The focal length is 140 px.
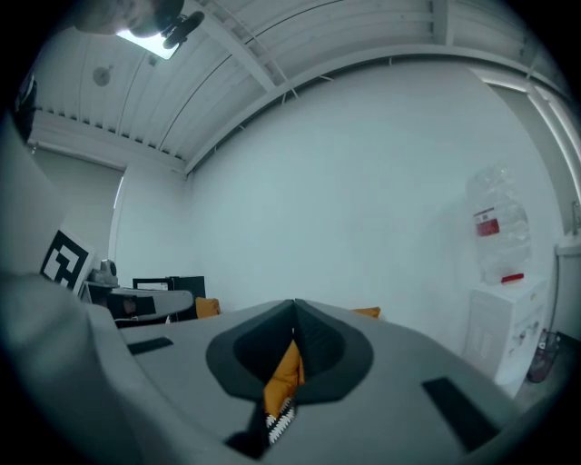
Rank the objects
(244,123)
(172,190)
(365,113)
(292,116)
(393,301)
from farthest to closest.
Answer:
(172,190)
(244,123)
(292,116)
(365,113)
(393,301)

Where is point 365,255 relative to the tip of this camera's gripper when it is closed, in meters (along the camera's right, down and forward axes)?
(0.377, 0.065, 0.539)

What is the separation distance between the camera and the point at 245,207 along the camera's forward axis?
1124 millimetres

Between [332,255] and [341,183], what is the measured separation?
0.419m

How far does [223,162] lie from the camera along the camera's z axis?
4.711 feet

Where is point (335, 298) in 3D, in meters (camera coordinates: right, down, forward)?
(0.234, 0.359, 0.689)

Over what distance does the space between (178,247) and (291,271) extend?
179.2 centimetres

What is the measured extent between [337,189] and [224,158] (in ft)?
4.680

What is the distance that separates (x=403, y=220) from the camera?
0.567 metres

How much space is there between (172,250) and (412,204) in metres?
2.488

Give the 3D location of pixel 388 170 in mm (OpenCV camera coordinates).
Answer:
(523, -337, 617)

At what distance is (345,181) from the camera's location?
0.736 metres

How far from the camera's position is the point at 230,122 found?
121.7 cm

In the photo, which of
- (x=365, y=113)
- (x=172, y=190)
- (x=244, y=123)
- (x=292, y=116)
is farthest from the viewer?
(x=172, y=190)

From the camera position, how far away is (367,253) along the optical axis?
641 millimetres

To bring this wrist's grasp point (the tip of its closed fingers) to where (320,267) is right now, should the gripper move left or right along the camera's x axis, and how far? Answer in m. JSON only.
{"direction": "right", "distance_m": 0.163}

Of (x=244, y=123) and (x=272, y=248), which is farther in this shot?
(x=244, y=123)

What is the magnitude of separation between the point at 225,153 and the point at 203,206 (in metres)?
0.709

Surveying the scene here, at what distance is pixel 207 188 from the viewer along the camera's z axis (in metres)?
1.555

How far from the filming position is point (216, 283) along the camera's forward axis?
1236 millimetres

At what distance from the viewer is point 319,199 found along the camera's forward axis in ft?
2.645

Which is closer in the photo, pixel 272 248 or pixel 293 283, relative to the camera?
pixel 293 283

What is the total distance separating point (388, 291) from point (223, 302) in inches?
52.41

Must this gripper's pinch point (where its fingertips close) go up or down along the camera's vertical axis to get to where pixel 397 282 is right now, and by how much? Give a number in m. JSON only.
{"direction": "down", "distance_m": 0.191}

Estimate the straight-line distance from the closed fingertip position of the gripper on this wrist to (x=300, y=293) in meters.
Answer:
0.760

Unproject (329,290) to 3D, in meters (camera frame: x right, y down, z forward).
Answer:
(0.207, 0.318, 0.710)

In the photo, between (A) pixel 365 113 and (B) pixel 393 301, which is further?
(A) pixel 365 113
